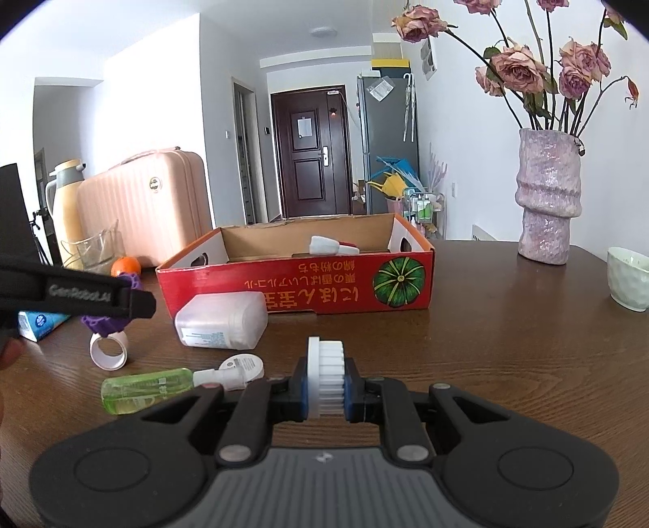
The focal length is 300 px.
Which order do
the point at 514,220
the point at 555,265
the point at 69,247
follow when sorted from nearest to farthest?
the point at 555,265 < the point at 69,247 < the point at 514,220

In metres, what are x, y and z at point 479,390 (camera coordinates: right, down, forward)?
(0.122, 0.077, 0.209)

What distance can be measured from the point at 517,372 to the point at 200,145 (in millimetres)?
2918

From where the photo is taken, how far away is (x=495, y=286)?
0.375 meters

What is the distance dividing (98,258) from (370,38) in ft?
13.855

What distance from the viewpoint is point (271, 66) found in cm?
355.3

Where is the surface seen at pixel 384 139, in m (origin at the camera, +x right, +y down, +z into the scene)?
(0.575, -1.499, 2.648)

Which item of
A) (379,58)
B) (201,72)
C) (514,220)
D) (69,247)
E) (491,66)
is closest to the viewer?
(491,66)

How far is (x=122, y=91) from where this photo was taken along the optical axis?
2127 mm

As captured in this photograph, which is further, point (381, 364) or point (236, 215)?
point (236, 215)

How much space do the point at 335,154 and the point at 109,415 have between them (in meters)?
4.673

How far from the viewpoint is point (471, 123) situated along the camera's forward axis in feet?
3.966

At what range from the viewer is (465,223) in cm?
151.2

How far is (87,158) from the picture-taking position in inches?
97.07

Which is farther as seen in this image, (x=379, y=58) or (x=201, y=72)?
(x=379, y=58)

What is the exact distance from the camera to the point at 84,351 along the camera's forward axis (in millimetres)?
291

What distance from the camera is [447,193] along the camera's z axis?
1812 mm

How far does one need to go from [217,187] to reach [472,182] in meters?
2.353

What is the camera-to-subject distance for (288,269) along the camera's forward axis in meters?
0.315

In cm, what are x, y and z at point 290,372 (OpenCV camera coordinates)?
(-3.0, 6.8, 25.4)

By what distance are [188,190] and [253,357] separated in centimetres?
41.8

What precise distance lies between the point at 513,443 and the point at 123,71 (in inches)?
151.49

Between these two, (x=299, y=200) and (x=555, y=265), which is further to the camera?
(x=299, y=200)
